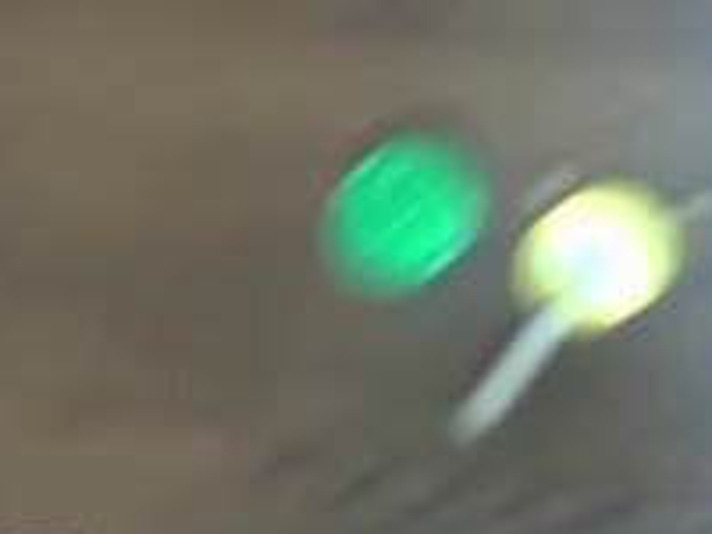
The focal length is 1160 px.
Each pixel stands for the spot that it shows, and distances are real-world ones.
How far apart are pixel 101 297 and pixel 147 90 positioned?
0.086m

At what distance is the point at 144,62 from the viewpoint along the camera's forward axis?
487 mm

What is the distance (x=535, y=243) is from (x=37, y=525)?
0.234 meters

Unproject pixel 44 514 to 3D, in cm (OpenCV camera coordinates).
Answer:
(-12.2, 9.9, 49.8)

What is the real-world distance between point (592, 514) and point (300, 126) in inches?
7.42

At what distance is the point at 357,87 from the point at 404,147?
0.101ft

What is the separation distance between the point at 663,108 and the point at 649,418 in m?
0.117

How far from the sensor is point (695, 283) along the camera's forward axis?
42.1 centimetres

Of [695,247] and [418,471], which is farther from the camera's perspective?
[418,471]

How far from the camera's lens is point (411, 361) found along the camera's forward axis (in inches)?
17.84

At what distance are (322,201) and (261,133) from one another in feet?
0.123

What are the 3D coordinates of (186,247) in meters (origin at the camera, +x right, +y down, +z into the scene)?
(-0.065, -0.009, 0.481)

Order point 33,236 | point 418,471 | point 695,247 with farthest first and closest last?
point 33,236 → point 418,471 → point 695,247

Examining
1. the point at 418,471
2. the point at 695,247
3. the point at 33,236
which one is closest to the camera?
the point at 695,247

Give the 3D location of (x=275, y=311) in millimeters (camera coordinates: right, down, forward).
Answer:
(-29, 17, 469)

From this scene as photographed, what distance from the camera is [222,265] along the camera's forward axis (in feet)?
1.562

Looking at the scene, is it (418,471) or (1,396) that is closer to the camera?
(418,471)

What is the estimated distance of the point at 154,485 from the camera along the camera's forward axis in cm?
48.4

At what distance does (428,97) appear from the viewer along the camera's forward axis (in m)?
0.452

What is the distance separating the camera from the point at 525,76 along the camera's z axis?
44.1 cm

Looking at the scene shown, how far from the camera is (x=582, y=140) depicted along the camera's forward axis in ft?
1.424

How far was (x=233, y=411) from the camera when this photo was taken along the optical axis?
1.557 ft
